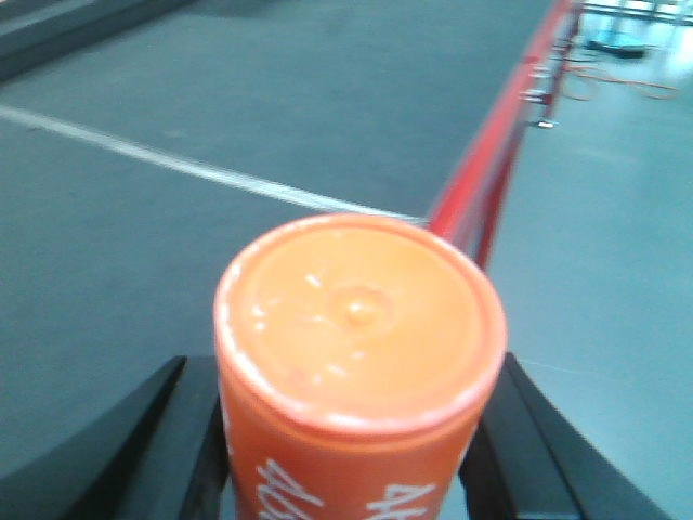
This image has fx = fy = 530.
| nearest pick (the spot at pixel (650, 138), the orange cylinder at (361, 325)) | orange cylinder at (361, 325) |
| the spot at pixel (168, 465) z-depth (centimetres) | 8.4 |
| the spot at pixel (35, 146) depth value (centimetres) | 86.2 |
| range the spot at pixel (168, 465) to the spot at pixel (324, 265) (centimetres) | 4.3 |
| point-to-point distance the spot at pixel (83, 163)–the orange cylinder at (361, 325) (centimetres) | 82.9 |
